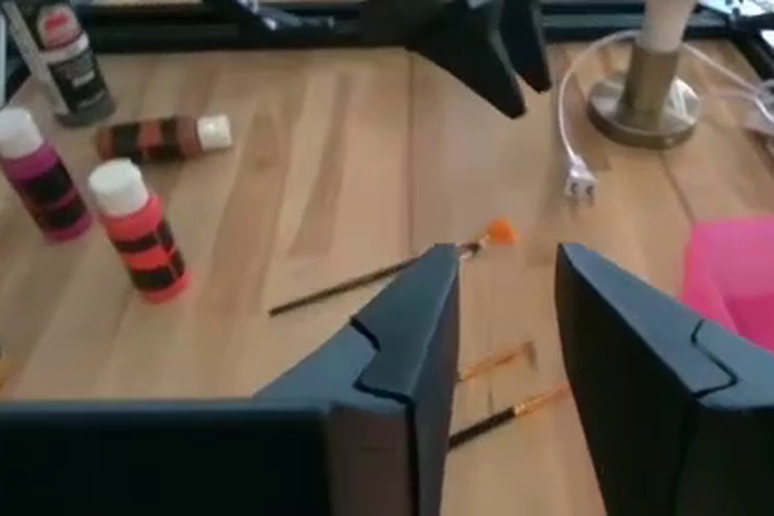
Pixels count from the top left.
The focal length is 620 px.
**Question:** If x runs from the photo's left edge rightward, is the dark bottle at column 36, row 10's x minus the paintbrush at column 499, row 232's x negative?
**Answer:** yes

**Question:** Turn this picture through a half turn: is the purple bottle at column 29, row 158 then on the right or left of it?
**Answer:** right

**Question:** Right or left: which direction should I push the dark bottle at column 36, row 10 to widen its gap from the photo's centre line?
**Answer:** left

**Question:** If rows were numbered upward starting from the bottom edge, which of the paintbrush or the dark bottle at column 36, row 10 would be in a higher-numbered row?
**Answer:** the dark bottle

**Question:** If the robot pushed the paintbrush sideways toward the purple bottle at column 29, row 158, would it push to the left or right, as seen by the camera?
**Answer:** left

